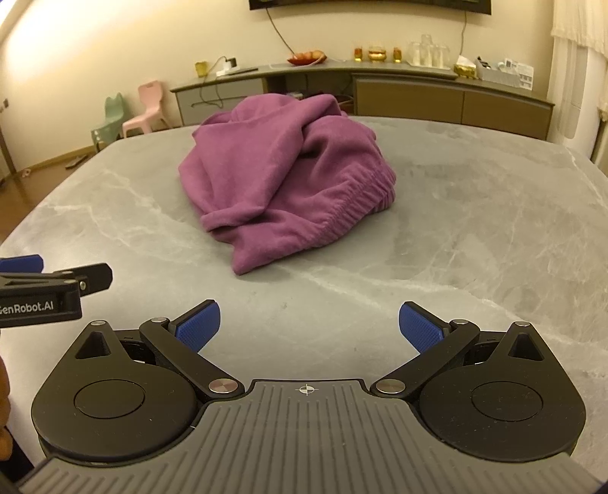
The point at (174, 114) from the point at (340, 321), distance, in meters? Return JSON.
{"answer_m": 2.439}
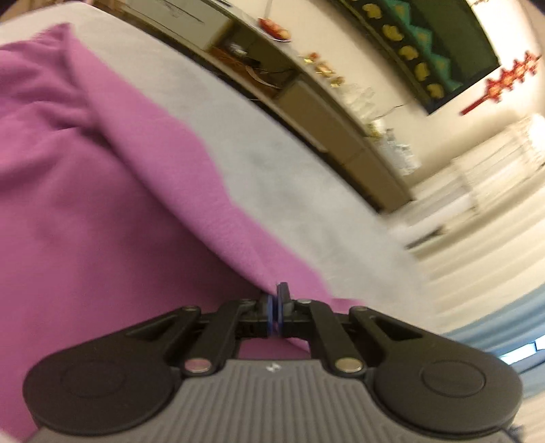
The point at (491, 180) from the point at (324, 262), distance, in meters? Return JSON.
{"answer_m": 1.888}
